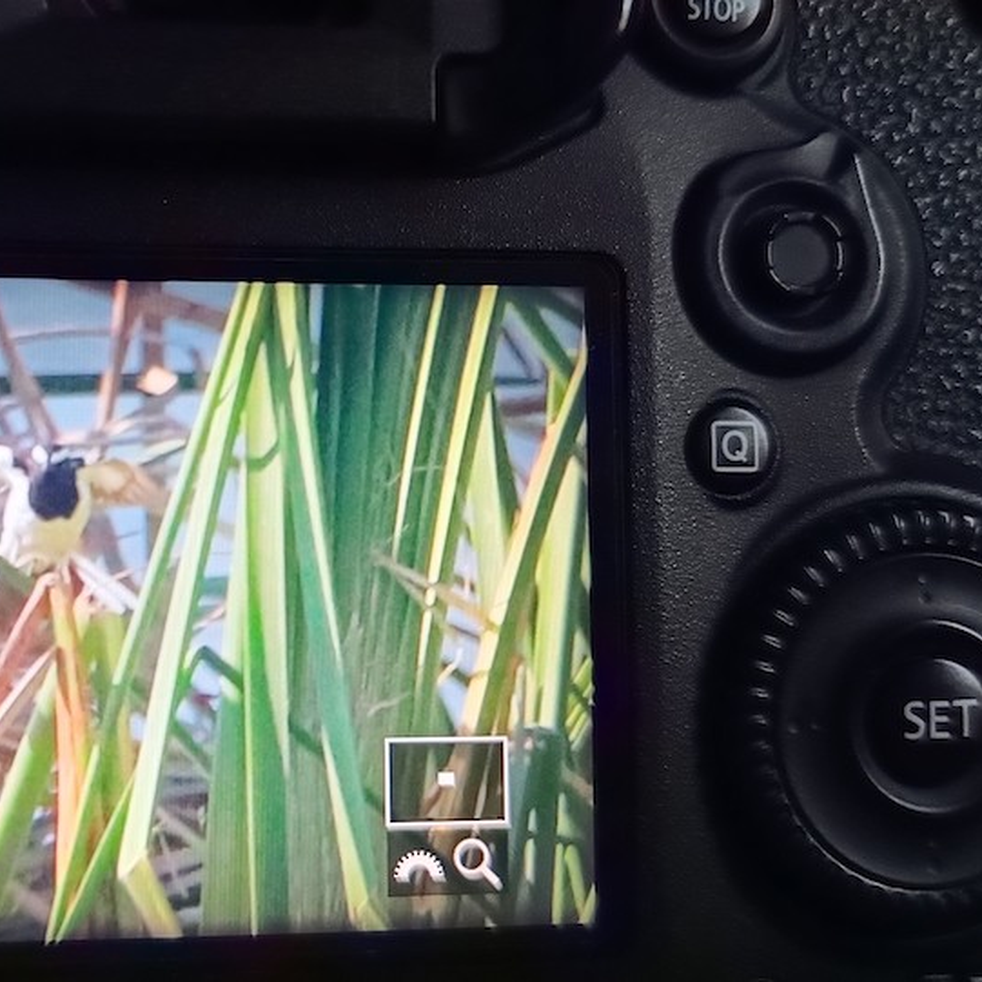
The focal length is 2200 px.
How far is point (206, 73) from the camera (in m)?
0.137
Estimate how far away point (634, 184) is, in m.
0.142
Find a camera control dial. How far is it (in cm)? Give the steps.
Pixel: (910, 717)
Endpoints: (897, 926), (928, 500)
Size in the image = sqrt((928 - 897)^2 + (926 - 500)^2) = 427 px
Actual size ≈ 2.7 cm
Distance = focal length * actual size / size in the image = 2200 * 2.7 / 427 = 13.9 cm
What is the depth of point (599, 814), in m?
0.139
